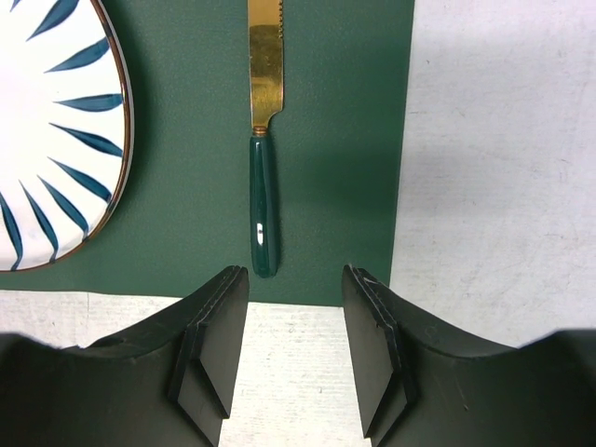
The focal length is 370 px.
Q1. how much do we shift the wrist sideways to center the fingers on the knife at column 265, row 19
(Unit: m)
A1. About 0.012 metres to the left, I think.

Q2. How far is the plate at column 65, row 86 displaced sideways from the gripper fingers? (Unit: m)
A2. About 0.119 metres to the left.

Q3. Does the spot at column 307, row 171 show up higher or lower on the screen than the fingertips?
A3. The spot at column 307, row 171 is higher in the 2D image.

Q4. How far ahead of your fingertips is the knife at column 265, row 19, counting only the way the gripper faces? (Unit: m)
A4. Roughly 0.105 metres ahead of the tips.

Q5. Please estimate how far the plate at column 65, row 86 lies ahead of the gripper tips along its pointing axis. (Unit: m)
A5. Around 0.097 metres to go.

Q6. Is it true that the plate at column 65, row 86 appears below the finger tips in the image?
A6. No.

